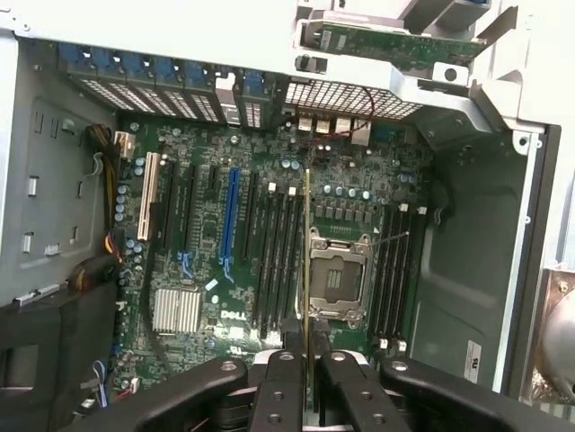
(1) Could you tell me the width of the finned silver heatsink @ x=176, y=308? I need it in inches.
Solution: That'd be about 1.9 inches.
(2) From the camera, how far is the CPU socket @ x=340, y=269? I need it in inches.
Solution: Maybe 14.7 inches.
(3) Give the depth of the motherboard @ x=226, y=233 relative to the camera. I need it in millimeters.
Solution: Roughly 359 millimeters from the viewpoint.
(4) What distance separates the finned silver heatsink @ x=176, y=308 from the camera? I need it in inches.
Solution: Roughly 14.2 inches from the viewpoint.
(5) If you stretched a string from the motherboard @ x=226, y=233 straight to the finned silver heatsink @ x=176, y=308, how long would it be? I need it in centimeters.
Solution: Straight line: 9.2 centimeters.
